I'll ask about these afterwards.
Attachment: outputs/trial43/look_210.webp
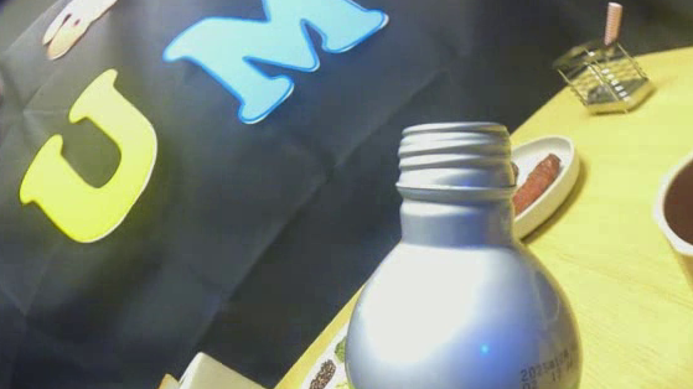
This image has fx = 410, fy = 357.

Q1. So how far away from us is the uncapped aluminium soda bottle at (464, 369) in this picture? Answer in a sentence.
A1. The camera is 70 millimeters from the uncapped aluminium soda bottle at (464, 369).

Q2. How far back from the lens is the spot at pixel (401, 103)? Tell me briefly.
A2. 756 millimeters or so.

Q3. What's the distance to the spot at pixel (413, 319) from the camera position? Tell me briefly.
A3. 79 millimeters.

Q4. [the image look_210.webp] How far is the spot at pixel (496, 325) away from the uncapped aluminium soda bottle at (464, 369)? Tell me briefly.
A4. 13 millimeters or so.

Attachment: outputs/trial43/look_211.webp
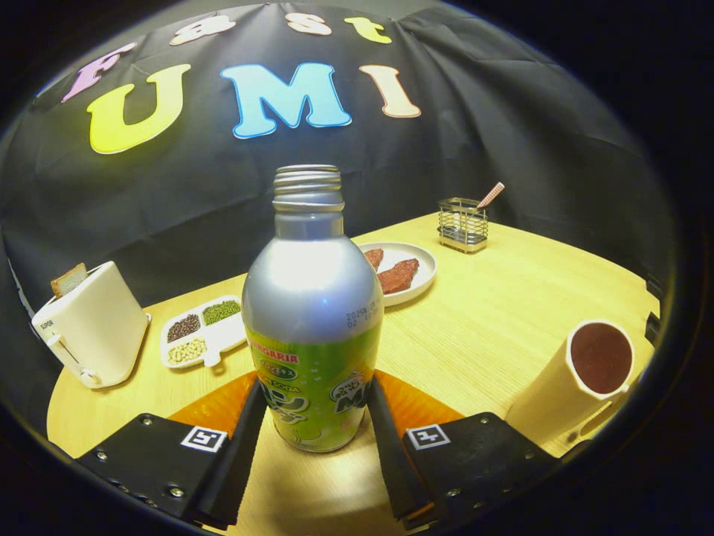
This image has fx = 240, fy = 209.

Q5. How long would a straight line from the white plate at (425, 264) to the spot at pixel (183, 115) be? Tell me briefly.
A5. approx 663 millimeters

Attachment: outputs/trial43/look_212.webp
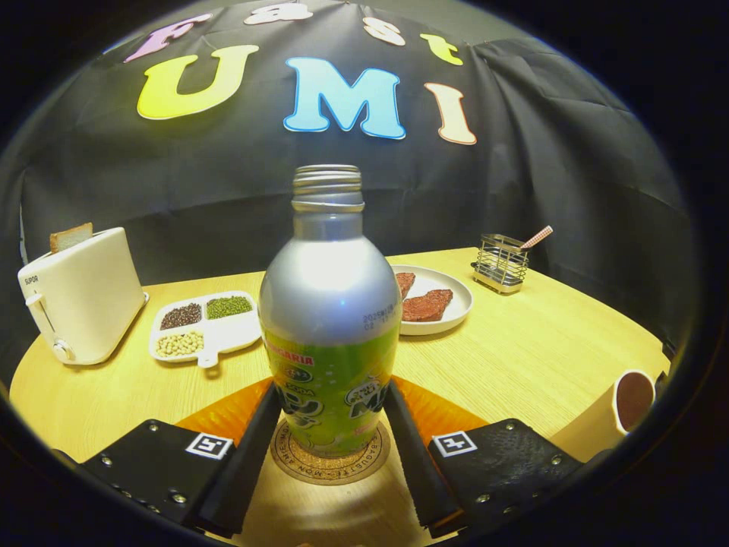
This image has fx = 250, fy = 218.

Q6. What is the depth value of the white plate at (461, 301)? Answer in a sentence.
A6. The white plate at (461, 301) sits about 347 millimeters away.

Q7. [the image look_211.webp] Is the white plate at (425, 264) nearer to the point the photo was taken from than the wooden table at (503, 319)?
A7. No.

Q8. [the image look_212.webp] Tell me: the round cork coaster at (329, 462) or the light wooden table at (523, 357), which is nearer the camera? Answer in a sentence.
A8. The round cork coaster is closer.

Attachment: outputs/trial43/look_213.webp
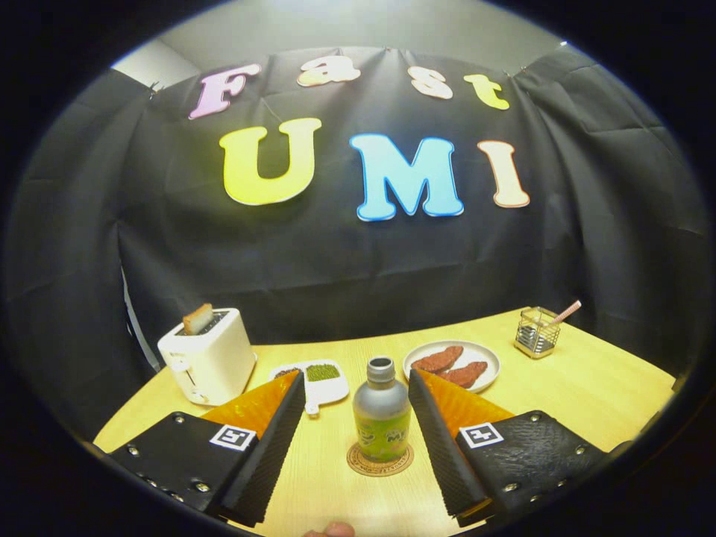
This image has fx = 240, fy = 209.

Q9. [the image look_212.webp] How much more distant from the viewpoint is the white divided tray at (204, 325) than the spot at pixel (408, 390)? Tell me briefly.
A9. 132 millimeters, approximately.

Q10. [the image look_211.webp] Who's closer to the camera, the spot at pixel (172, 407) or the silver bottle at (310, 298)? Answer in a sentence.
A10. Pretty sure it's the silver bottle at (310, 298).

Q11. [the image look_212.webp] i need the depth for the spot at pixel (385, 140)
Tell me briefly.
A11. Approximately 598 millimeters.

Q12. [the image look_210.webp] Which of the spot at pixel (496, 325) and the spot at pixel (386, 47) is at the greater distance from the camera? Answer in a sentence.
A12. It's the spot at pixel (386, 47).

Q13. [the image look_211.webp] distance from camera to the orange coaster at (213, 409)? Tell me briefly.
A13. 79 millimeters, roughly.

